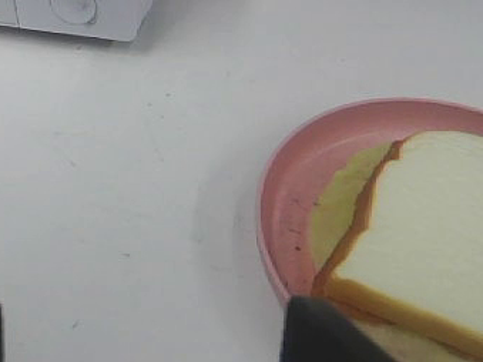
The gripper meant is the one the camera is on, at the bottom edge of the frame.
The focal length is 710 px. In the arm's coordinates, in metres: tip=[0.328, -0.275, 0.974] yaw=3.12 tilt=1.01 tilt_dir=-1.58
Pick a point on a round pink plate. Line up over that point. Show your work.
Round pink plate: pixel (282, 195)
Going straight down, the gripper lands: below the picture
Gap right in the picture ≈ 0.091 m
Gap up in the picture ≈ 0.205 m
Picture right, in the arm's axes = (cos(yaw), sin(yaw)) = (cos(3.12), sin(3.12)) = (-1.000, 0.022)
Picture up, in the arm's axes = (-sin(yaw), cos(yaw)) = (-0.022, -1.000)
Move = gap right × picture right + gap up × picture up = 0.091 × (-1.000, 0.022) + 0.205 × (-0.022, -1.000) = (-0.096, -0.203) m
Goal = tip + move = (0.328, -0.275) + (-0.096, -0.203) = (0.232, -0.478) m
Distance to move = √((-0.096)² + (-0.203)²) = 0.225 m
Lined up before moving (within 0.02 m)? 0.225 ≥ 0.02, so no
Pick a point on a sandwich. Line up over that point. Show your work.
Sandwich: pixel (468, 244)
Going straight down, the gripper lands: below the picture
Gap right in the picture ≈ 0.169 m
Gap up in the picture ≈ 0.142 m
Picture right, in the arm's axes = (cos(yaw), sin(yaw)) = (cos(3.12), sin(3.12)) = (-1.000, 0.022)
Picture up, in the arm's axes = (-sin(yaw), cos(yaw)) = (-0.022, -1.000)
Move = gap right × picture right + gap up × picture up = 0.169 × (-1.000, 0.022) + 0.142 × (-0.022, -1.000) = (-0.172, -0.138) m
Goal = tip + move = (0.328, -0.275) + (-0.172, -0.138) = (0.156, -0.413) m
Distance to move = √((-0.172)² + (-0.138)²) = 0.221 m
Lined up before moving (within 0.02 m)? 0.221 ≥ 0.02, so no
